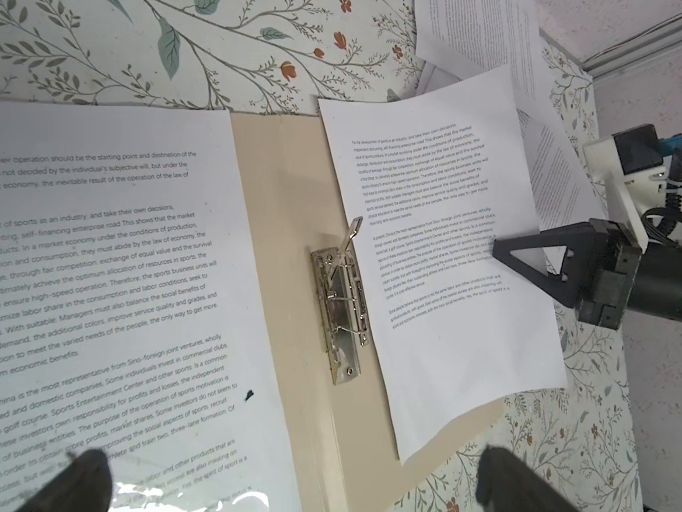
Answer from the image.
### Is the sheet located at (429, 154) sitting left or right of the fingertips?
A: right
B: left
A

### Would the hand remain short of the sheet located at (429, 154) following a 500 mm forward move along its axis?
A: Yes
B: No
B

